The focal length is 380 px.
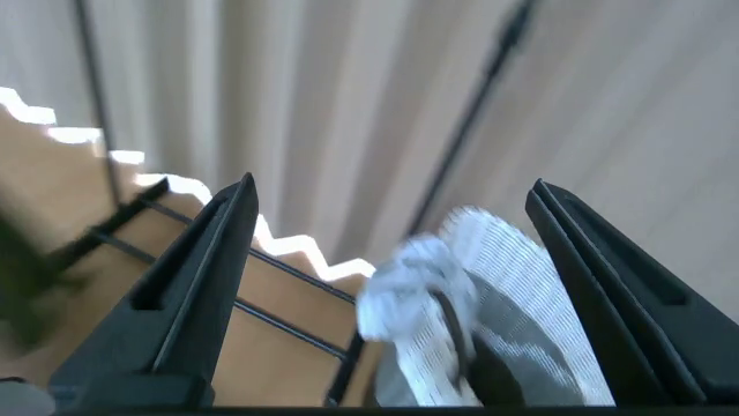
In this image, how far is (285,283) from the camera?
106.1 centimetres

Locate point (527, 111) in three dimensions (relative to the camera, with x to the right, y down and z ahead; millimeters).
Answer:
(290, -177, 685)

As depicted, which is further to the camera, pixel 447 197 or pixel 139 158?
pixel 139 158

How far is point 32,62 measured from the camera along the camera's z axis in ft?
3.368

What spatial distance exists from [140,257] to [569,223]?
1110 mm

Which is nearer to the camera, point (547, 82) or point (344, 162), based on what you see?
point (547, 82)

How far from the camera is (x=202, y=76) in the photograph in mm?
784

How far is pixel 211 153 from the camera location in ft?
3.038

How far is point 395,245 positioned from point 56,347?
0.816 m

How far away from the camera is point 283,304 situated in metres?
1.012

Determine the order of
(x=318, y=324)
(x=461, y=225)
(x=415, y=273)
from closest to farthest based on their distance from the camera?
1. (x=415, y=273)
2. (x=461, y=225)
3. (x=318, y=324)

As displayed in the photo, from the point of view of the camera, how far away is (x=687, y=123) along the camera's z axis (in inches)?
23.74

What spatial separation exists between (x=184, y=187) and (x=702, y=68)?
1273 millimetres

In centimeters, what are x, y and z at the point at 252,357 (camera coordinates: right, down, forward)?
(-28.2, 36.1, 89.1)

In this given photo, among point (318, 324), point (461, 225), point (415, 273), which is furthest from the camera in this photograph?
point (318, 324)

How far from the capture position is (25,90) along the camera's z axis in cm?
107.9

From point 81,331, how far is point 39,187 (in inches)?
20.21

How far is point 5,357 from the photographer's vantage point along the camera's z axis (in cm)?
76.3

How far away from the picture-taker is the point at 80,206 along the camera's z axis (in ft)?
3.482

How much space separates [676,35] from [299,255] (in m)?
0.977

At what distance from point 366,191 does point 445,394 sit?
520 mm

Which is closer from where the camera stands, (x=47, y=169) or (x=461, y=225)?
(x=461, y=225)

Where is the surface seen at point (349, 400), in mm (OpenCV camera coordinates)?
(-48, 451, 867)
